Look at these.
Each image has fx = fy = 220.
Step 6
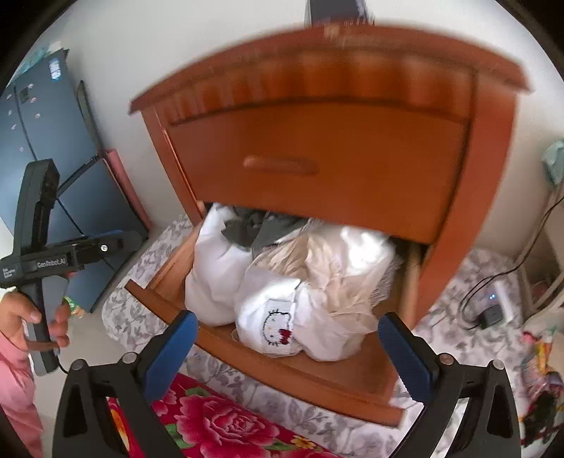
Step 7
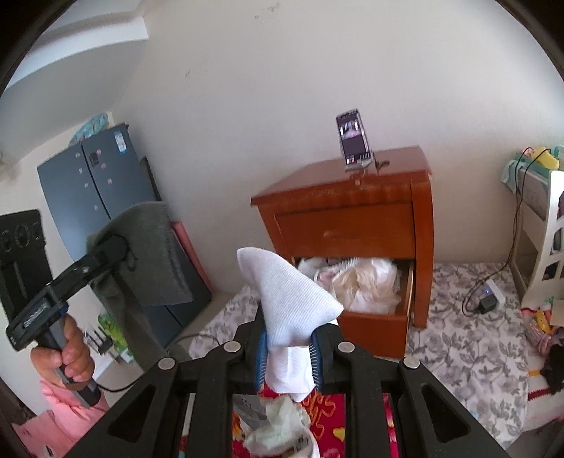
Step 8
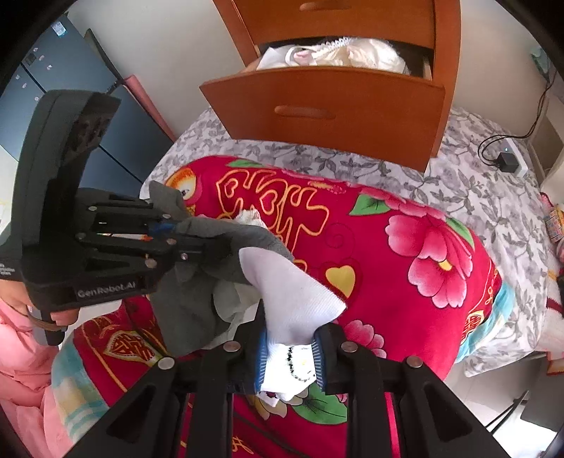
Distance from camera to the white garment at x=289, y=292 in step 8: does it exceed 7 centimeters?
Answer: yes
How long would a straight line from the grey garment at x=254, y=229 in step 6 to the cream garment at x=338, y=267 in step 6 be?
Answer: approximately 13.5 centimeters
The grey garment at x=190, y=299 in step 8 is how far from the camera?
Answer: approximately 15.2 centimeters
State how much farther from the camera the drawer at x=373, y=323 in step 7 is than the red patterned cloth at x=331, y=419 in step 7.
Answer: approximately 10.7 centimeters
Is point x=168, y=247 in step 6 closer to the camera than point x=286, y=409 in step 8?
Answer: no
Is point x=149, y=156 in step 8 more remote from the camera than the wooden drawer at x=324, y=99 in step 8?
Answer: yes
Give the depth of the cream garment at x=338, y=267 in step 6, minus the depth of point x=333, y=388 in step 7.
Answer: 20.2 centimeters
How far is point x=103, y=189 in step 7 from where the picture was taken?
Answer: approximately 107.7 centimeters
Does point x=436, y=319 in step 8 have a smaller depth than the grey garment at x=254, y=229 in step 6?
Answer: yes
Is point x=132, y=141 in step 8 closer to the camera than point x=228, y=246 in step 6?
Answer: no
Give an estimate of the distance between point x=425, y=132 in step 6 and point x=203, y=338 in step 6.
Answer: approximately 27.2 centimeters
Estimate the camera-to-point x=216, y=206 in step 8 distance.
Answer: approximately 21.2 centimeters
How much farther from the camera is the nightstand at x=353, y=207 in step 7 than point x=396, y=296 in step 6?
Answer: 20.3 centimeters
